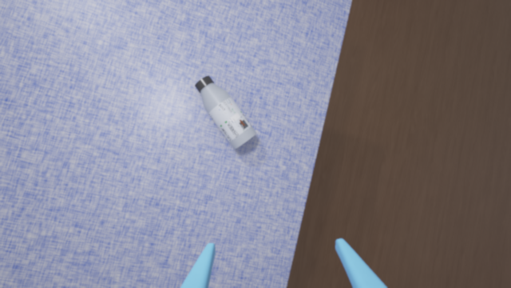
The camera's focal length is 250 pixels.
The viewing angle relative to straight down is 12 deg.
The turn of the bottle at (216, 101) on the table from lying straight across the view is 53 deg.
